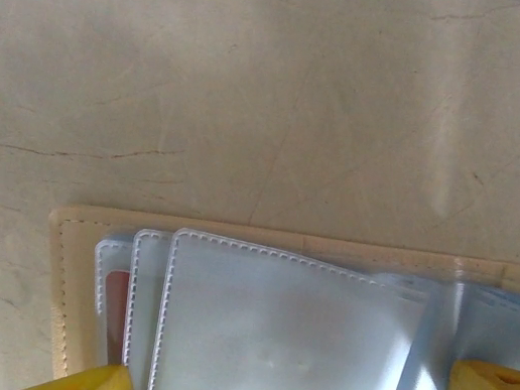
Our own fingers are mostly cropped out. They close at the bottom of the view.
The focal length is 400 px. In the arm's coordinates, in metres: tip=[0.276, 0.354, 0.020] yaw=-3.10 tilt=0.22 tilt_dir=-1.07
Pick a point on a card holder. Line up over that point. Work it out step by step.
Card holder: pixel (288, 345)
Spot straight below the gripper: (289, 385)
Offset right in the image: about -0.001 m
Offset up in the image: about 0.011 m
Image right, in the arm's axes = (cos(yaw), sin(yaw)) = (cos(-3.10), sin(-3.10)) = (-0.999, -0.042)
Image up, in the arm's axes = (-sin(yaw), cos(yaw)) = (0.042, -0.999)
Move = offset right * image right + offset up * image up = -0.001 * (-0.999, -0.042) + 0.011 * (0.042, -0.999) = (0.001, -0.011) m
Target = tip + move = (0.276, 0.354) + (0.001, -0.011) = (0.277, 0.343) m
Length of the move = sqrt(0.001^2 + (-0.011)^2) = 0.011 m
Lined up before the move (within 0.02 m)? 0.011 < 0.02, so yes
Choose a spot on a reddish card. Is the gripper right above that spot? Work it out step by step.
Reddish card: pixel (116, 299)
Spot straight below the gripper: (289, 385)
Offset right in the image: about -0.042 m
Offset up in the image: about 0.019 m
Image right, in the arm's axes = (cos(yaw), sin(yaw)) = (cos(-3.10), sin(-3.10)) = (-0.999, -0.042)
Image up, in the arm's axes = (-sin(yaw), cos(yaw)) = (0.042, -0.999)
Move = offset right * image right + offset up * image up = -0.042 * (-0.999, -0.042) + 0.019 * (0.042, -0.999) = (0.043, -0.017) m
Target = tip + move = (0.276, 0.354) + (0.043, -0.017) = (0.319, 0.337) m
Length of the move = sqrt(0.043^2 + (-0.017)^2) = 0.046 m
Lined up (within 0.02 m)? 0.046 >= 0.02, so no
